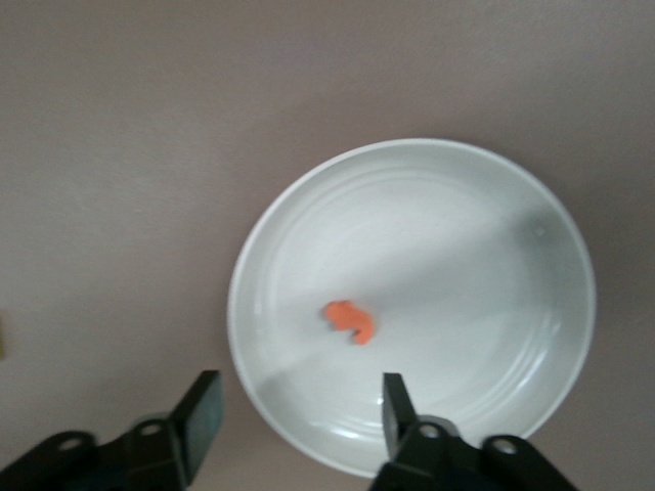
> What distance is there between the point at [627, 308] and the beige plate located at [492, 205] in centimetres?
About 11.2 cm
> how far away is the beige plate located at [492, 205] from the camera in this shot
(Unit: centimetres)
About 21.7 cm
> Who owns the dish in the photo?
Can't tell from the photo
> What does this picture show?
A small curved orange piece sits on a round white plate on a plain grayish-beige surface, with two black gripper fingers at the bottom edge.
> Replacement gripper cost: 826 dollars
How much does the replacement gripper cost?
826 dollars
> Depth reading at the point at [464, 121] in centimetres?
About 21.8 cm
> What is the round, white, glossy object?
A plate
> Would you say the point at [313, 425] lies more than 14 cm from where the camera is? Answer yes or no.
Yes
